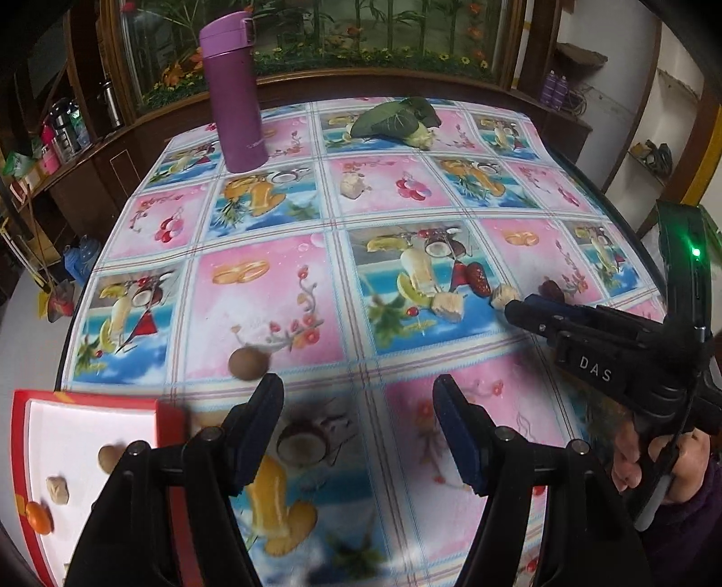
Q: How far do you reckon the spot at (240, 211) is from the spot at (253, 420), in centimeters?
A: ~25.3 centimeters
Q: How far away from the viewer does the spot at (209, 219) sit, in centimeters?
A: ~26.8 centimeters
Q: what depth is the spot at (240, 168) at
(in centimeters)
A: ~31.4 centimeters
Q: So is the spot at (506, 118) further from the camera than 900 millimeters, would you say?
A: no
